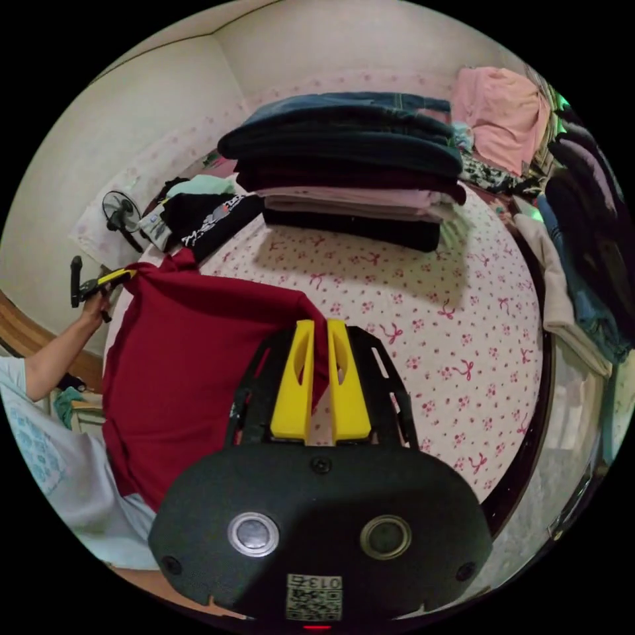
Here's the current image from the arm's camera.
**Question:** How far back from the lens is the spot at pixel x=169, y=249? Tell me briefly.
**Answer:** Along the camera's viewing axis, the spot at pixel x=169, y=249 is 0.449m out.

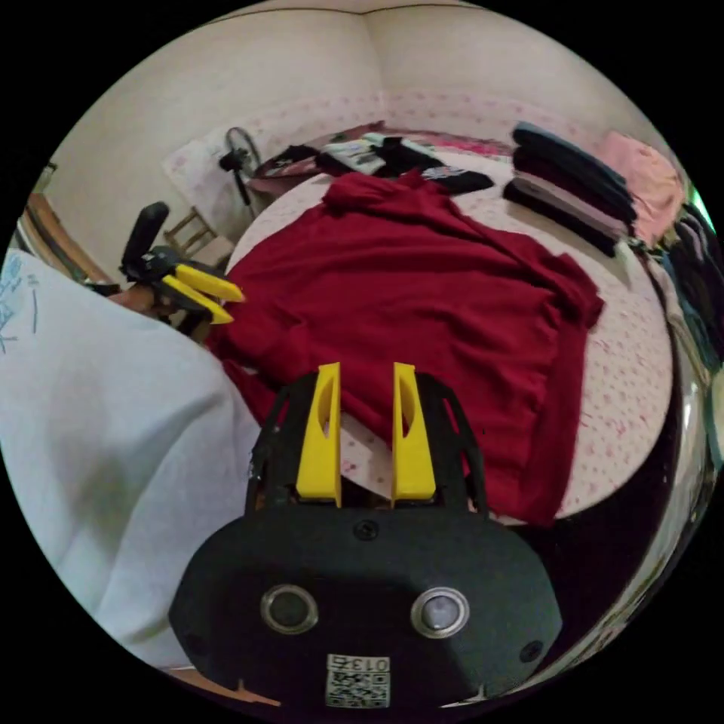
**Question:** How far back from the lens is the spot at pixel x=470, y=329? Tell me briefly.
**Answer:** Along the camera's viewing axis, the spot at pixel x=470, y=329 is 0.227m out.

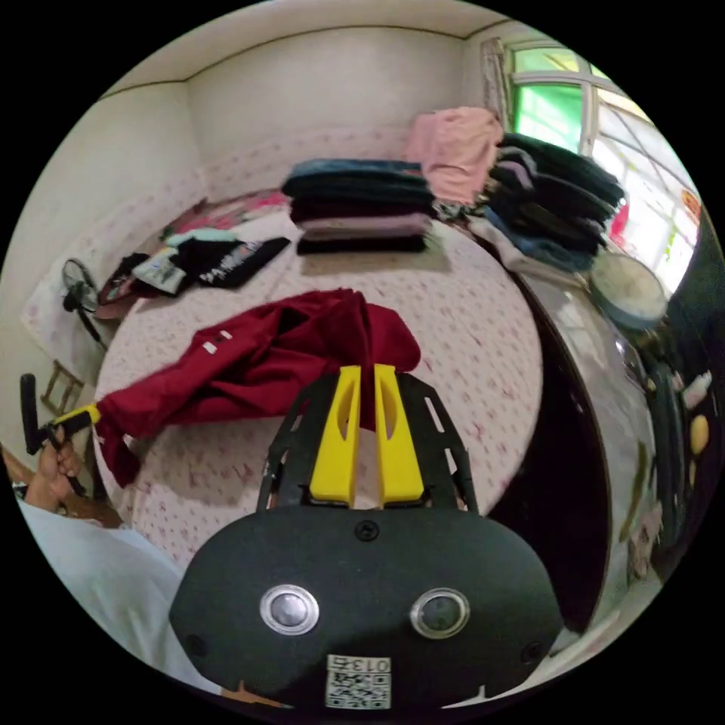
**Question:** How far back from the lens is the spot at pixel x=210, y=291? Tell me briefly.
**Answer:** Along the camera's viewing axis, the spot at pixel x=210, y=291 is 0.444m out.

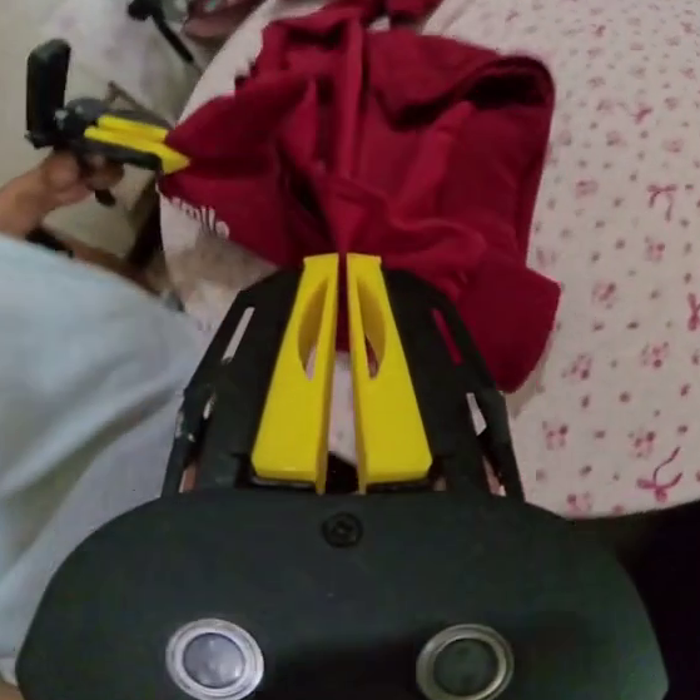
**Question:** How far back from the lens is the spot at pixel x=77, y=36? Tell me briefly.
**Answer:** Along the camera's viewing axis, the spot at pixel x=77, y=36 is 0.877m out.

